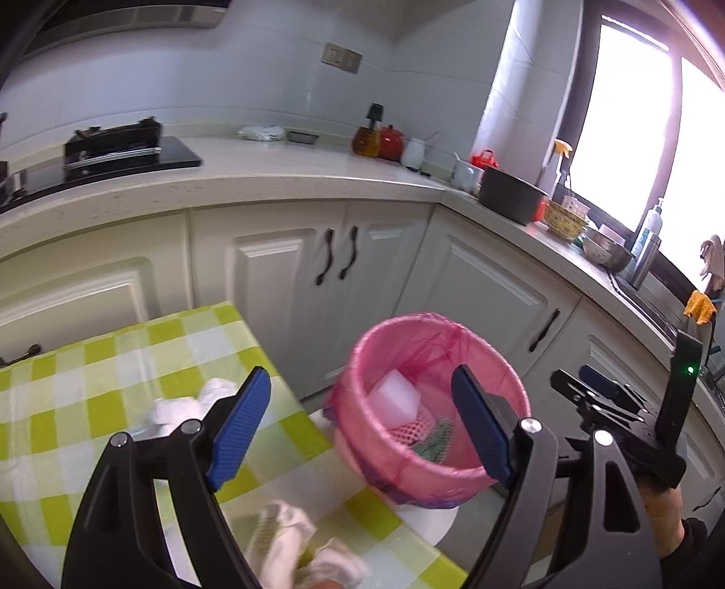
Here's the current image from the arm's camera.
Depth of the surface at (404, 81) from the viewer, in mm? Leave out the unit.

870

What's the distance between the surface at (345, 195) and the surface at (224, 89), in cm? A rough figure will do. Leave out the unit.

64

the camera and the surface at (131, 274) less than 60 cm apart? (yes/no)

Yes.

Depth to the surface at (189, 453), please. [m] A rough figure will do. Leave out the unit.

0.06

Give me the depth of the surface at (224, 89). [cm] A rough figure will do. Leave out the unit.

61

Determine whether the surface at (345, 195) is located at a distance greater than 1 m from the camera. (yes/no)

No.

